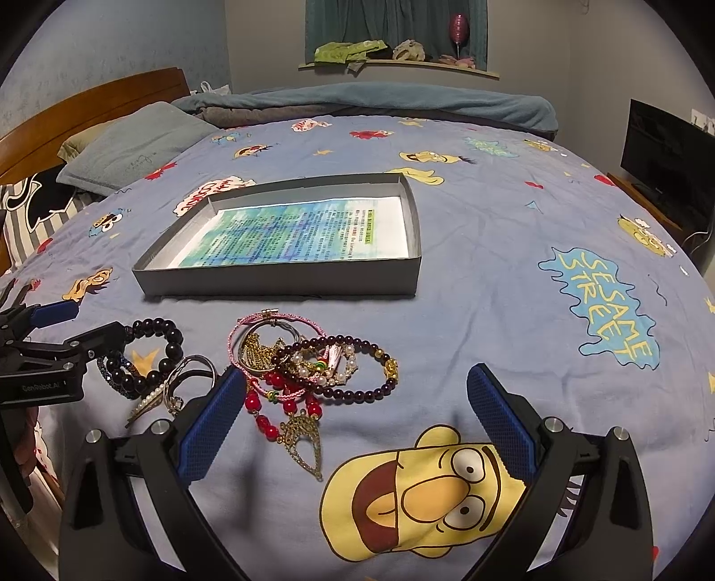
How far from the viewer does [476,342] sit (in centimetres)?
17.4

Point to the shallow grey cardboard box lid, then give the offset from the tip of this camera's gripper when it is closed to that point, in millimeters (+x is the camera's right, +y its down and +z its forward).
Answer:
[277,279], offset (-62, -47, 84)

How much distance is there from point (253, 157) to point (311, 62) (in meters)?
1.832

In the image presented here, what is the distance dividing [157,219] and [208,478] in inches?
18.22

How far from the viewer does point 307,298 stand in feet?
0.724

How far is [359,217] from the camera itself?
318 millimetres

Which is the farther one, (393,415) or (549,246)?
(549,246)

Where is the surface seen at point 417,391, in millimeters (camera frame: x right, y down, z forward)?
(37, 57, 150)

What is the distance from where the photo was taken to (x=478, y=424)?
0.421ft

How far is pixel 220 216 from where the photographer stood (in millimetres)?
369

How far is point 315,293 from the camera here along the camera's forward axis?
221 millimetres

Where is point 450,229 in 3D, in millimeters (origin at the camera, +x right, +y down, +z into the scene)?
(106, -70, 285)

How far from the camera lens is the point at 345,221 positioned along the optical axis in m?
0.313

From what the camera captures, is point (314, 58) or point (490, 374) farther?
point (314, 58)

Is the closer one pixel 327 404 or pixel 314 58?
pixel 327 404

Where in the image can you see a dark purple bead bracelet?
[353, 347]

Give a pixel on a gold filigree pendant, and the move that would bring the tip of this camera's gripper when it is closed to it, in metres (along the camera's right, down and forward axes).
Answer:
[306, 440], offset (-0.027, 0.044, 0.004)

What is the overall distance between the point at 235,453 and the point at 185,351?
0.100 m

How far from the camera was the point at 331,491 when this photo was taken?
0.112 meters

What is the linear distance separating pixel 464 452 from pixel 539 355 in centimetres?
9.2
